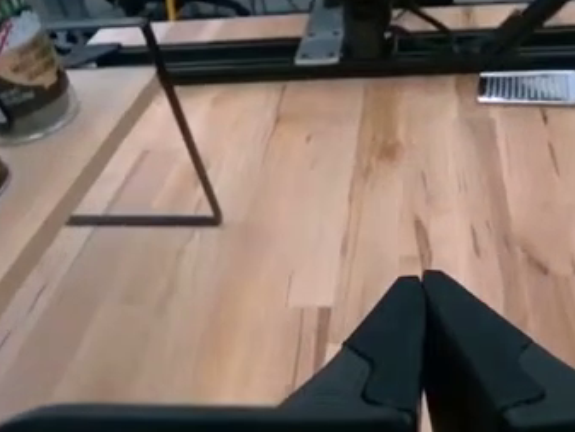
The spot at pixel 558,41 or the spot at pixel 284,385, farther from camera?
spot at pixel 558,41
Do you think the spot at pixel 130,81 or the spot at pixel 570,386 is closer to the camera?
spot at pixel 570,386
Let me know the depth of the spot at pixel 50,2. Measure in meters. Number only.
2.584
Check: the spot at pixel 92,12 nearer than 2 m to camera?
no
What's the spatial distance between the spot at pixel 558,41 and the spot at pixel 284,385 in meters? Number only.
0.509
